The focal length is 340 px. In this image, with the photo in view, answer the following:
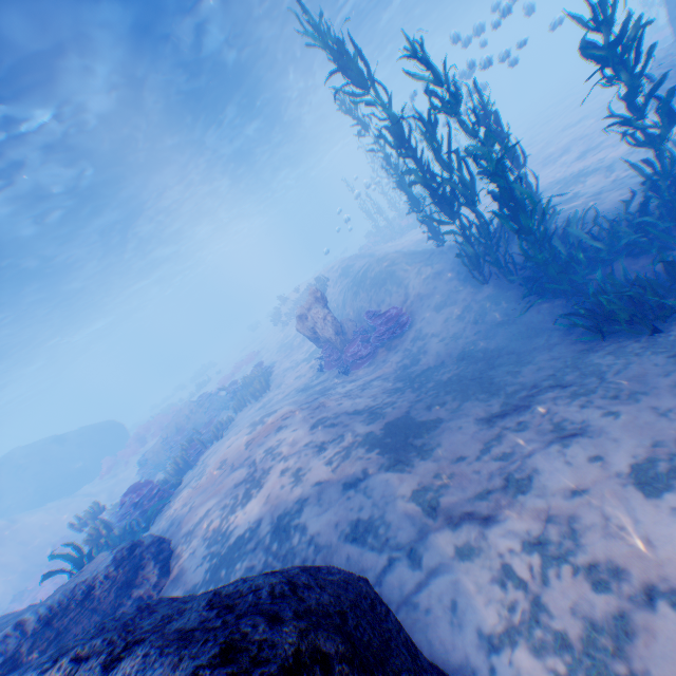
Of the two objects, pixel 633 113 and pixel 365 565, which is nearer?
pixel 365 565

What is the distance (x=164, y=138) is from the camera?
16.9m

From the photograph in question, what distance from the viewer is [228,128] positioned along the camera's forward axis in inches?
823

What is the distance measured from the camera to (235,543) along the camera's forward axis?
532cm

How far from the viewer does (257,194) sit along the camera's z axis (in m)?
41.9

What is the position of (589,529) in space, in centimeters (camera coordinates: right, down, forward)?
(226, 172, 303)

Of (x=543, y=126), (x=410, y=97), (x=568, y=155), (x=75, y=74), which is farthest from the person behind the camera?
(x=543, y=126)

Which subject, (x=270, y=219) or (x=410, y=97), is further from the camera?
(x=270, y=219)

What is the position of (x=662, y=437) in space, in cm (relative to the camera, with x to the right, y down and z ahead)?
(324, 100, 337)

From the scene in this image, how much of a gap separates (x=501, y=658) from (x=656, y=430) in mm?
2669

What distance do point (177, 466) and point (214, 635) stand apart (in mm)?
13756

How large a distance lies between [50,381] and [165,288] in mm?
22714

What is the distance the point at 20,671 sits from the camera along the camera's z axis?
255 centimetres

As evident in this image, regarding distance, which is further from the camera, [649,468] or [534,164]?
[534,164]

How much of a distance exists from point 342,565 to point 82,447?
1296 inches

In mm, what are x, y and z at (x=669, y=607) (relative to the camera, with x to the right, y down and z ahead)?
(2331, 1899, 2379)

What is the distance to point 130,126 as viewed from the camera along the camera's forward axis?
14.3 metres

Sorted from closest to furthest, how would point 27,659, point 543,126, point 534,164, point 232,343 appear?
point 27,659 < point 534,164 < point 543,126 < point 232,343

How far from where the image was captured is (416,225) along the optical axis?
87.9 feet

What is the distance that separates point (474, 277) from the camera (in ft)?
30.1

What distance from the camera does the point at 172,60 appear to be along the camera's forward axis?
1282cm

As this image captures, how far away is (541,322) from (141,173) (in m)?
20.5

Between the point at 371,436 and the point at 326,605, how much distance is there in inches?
155
